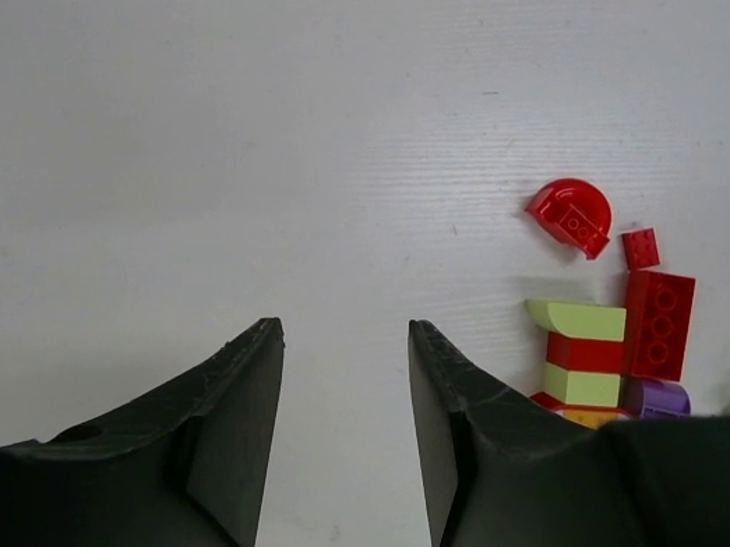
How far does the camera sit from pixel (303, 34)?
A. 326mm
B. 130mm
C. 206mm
A. 326mm
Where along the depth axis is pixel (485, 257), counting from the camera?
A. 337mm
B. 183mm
A. 337mm
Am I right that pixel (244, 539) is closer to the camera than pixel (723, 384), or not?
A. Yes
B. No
A. Yes
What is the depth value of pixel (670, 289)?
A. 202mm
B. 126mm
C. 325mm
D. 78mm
C. 325mm
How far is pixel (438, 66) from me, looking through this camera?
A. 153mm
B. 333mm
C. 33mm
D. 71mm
B. 333mm
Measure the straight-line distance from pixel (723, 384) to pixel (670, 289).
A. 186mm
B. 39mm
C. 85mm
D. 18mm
C. 85mm
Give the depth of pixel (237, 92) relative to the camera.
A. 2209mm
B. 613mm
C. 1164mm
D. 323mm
D. 323mm
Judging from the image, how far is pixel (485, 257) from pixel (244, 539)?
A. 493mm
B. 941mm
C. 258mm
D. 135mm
C. 258mm
